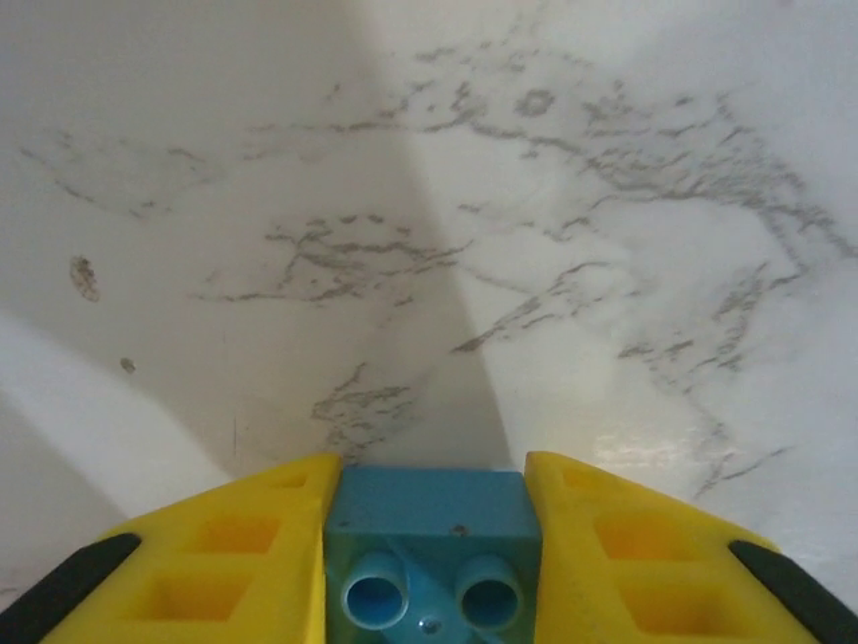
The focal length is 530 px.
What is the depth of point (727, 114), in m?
0.081
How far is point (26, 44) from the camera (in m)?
0.078
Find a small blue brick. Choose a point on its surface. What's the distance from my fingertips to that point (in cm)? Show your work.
Where the fingertips would meet: pixel (432, 483), depth ≈ 9.5 cm
Small blue brick: pixel (439, 530), depth ≈ 7.5 cm
Ahead = object depth − fingertip depth = 7.5 − 9.5 = -2.0 cm
Right of the fingertips ≈ 0.1 cm
Down from the fingertips ≈ 0.1 cm
Distance = √(ahead² + right² + down²) = √((-2.0)² + 0.1² + 0.1²) = 2.0 cm
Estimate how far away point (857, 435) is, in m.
0.093
